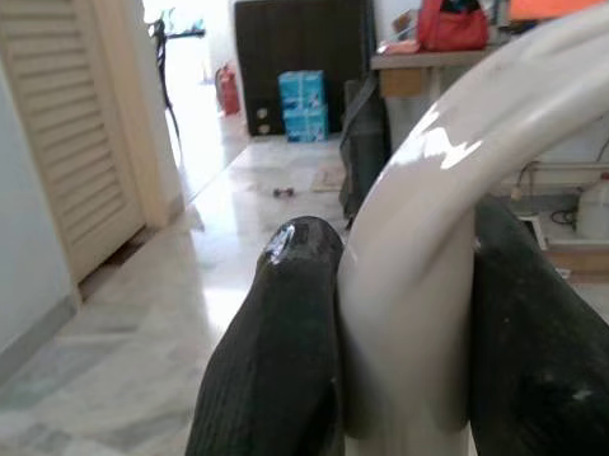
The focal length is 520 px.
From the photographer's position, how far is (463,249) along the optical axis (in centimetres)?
6.3

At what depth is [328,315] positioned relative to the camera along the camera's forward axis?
0.222 feet

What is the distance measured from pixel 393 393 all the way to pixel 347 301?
0.015 metres

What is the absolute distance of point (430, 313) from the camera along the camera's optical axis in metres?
0.064

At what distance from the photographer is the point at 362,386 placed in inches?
2.82

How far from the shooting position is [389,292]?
63 millimetres

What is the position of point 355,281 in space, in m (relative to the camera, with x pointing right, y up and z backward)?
(0.007, -0.007, -0.067)

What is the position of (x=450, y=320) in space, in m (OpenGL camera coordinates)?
(0.019, -0.012, -0.065)

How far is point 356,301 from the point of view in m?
0.068

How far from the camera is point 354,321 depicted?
0.225ft

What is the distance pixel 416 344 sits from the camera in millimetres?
65

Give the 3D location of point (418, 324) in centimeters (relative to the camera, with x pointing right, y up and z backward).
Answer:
(1.5, -1.2, -6.4)

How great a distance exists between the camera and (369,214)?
6.8 cm
